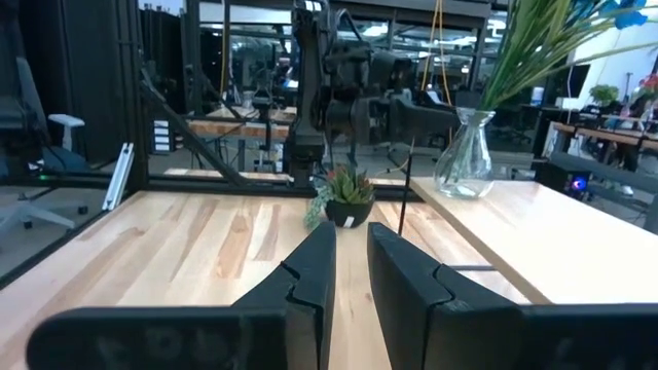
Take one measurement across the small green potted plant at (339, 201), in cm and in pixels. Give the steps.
Real size ~ 10.3 cm
Edges: (317, 192), (368, 213)
Apparent size = sqrt((368 - 317)**2 + (213 - 192)**2) = 55 px
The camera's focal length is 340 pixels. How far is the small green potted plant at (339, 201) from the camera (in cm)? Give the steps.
Distance from the camera = focal length * real size / apparent size = 340 * 10.3 / 55 = 63.7 cm
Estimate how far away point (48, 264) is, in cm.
45.1
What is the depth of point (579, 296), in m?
0.220
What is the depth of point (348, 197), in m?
0.598
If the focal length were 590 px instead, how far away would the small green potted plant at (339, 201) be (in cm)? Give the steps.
Distance from the camera = focal length * real size / apparent size = 590 * 10.3 / 55 = 110.5 cm
